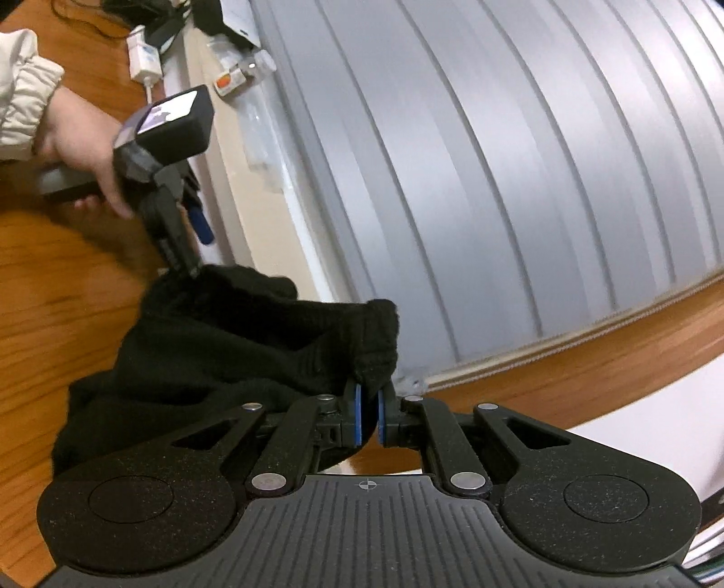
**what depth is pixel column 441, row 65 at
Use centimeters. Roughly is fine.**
approx. 36 centimeters

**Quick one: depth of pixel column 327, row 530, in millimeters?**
approx. 43 millimeters

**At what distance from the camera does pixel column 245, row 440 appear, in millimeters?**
approx. 70 millimeters

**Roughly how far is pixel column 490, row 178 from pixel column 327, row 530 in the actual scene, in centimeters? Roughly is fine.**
approx. 43 centimeters

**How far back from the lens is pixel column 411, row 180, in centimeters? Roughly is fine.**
approx. 41 centimeters

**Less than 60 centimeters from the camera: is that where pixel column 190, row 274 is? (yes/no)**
yes

